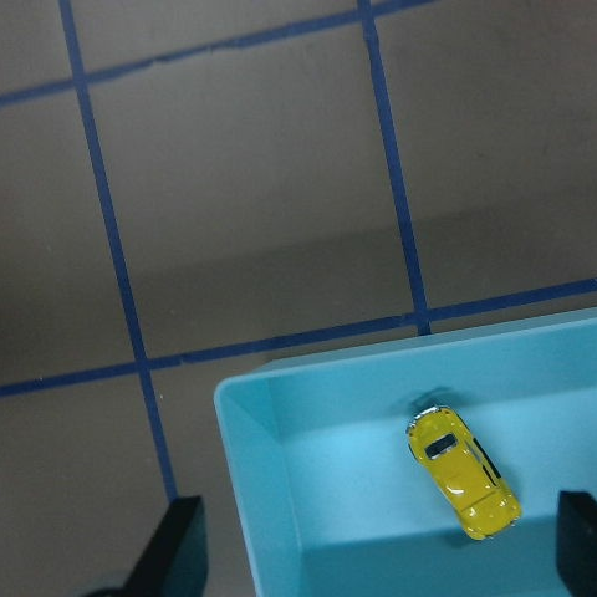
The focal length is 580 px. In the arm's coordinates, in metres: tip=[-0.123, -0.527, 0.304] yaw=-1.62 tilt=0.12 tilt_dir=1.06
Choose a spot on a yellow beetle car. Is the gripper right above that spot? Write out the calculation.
Yellow beetle car: at (444, 444)
Spot straight below the gripper: (391, 355)
Gap right in the image ~ 0.038 m
Gap up in the image ~ -0.062 m
Image right, in the arm's axes = (cos(yaw), sin(yaw)) = (cos(-1.62), sin(-1.62)) = (-0.049, -0.999)
Image up, in the arm's axes = (-sin(yaw), cos(yaw)) = (0.999, -0.049)
Move = gap right * image right + gap up * image up = 0.038 * (-0.049, -0.999) + (-0.062) * (0.999, -0.049) = (-0.064, -0.035) m
New position = tip + move = (-0.123, -0.527) + (-0.064, -0.035) = (-0.187, -0.562) m
Distance to move = sqrt((-0.064)**2 + (-0.035)**2) = 0.073 m
Lined up (within 0.02 m)? 0.073 >= 0.02, so no
